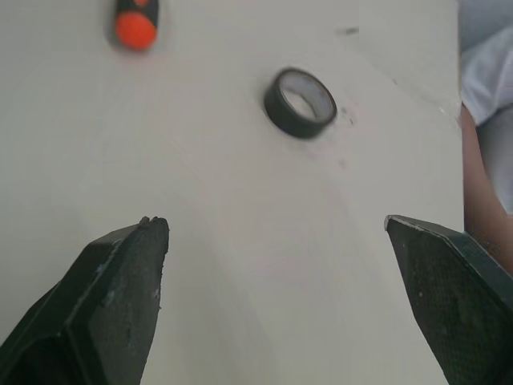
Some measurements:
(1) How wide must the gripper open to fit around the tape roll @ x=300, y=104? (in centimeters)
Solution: 4.6
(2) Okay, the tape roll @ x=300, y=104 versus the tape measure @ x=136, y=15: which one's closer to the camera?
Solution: tape measure
